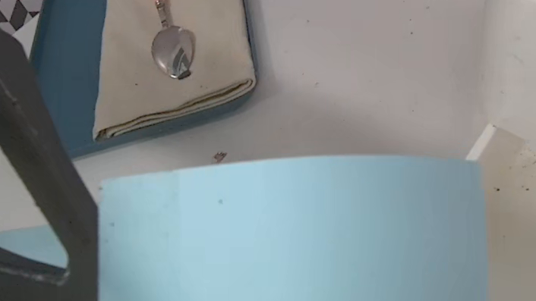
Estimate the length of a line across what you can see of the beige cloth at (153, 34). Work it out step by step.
Real size ≈ 13.9 cm
Endpoints: (103, 43), (245, 20)
Apparent size = √((245 - 103)² + (43 - 20)²) = 144 px
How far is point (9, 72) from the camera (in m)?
0.123
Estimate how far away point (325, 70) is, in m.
0.410
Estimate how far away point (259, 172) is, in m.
0.078
